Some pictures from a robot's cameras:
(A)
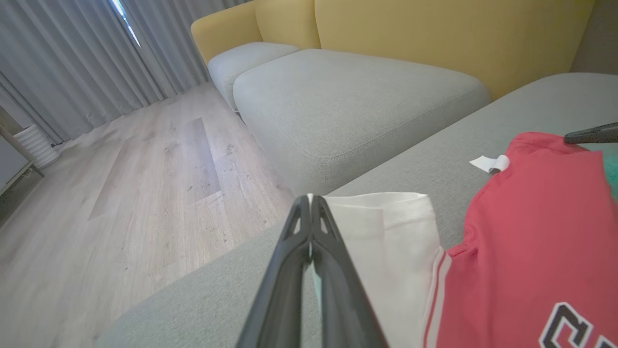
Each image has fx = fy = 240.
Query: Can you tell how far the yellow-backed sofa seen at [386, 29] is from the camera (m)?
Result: 0.89 metres
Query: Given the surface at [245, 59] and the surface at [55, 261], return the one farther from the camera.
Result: The surface at [245, 59]
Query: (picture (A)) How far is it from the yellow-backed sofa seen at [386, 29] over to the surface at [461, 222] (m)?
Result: 0.91 metres
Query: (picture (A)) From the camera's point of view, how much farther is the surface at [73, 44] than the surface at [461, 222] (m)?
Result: 2.06 metres
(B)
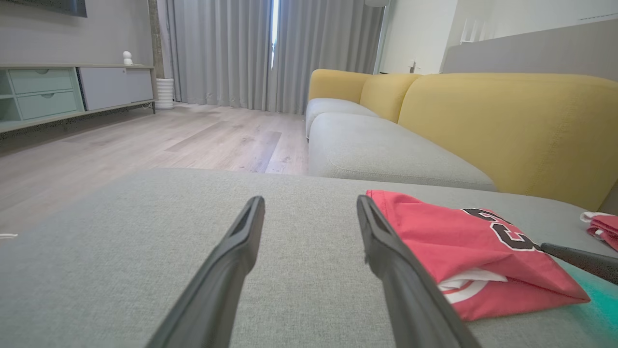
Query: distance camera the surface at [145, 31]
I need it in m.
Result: 2.69 metres
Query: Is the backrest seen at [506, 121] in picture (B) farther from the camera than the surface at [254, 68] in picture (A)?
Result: No
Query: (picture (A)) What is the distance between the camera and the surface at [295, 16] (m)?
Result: 1.48 metres
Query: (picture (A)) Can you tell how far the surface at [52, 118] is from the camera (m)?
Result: 2.51 metres
